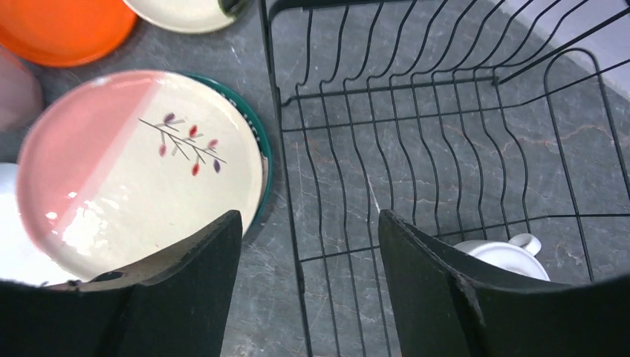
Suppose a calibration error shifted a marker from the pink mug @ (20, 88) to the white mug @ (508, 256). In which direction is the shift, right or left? right
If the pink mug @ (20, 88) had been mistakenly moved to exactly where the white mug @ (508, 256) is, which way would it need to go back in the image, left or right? left
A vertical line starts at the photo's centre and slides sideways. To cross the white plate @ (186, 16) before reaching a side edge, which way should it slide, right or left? left
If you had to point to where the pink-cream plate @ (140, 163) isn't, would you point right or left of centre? right
